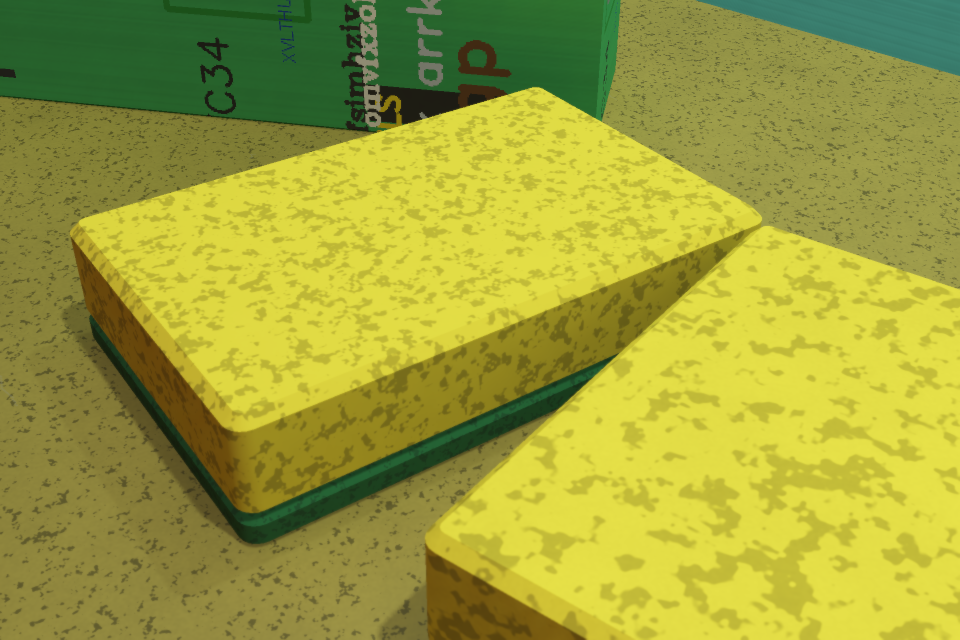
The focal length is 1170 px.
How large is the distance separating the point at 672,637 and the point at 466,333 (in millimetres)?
71

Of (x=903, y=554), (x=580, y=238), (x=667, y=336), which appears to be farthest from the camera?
(x=580, y=238)

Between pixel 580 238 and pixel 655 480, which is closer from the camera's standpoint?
pixel 655 480

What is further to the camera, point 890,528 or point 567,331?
point 567,331

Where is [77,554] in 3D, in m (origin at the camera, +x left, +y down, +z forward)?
(0.065, 0.038, 0.189)

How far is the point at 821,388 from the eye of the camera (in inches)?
7.02

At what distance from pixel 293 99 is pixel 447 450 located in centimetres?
14.2

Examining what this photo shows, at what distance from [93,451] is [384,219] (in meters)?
0.068

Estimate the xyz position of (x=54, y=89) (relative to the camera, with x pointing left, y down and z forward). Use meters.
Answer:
(0.118, -0.064, 0.326)

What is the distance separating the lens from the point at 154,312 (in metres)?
0.198

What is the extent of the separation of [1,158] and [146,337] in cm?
13.0

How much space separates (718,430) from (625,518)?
0.024 metres

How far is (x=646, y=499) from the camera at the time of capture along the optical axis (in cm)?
15.8

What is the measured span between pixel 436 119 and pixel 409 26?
0.152ft

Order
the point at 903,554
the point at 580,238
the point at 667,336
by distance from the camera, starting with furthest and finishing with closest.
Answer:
1. the point at 580,238
2. the point at 667,336
3. the point at 903,554

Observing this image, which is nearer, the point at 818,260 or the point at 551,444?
the point at 551,444

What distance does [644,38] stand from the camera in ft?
1.216

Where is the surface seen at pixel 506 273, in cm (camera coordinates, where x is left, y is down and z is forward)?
(-0.5, -0.8, 20.8)

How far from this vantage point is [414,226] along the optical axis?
0.222 meters

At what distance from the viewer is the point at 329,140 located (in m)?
0.311

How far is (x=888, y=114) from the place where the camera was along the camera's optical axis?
32.6 centimetres

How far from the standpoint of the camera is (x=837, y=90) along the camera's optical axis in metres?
0.339

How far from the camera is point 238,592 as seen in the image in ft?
0.599
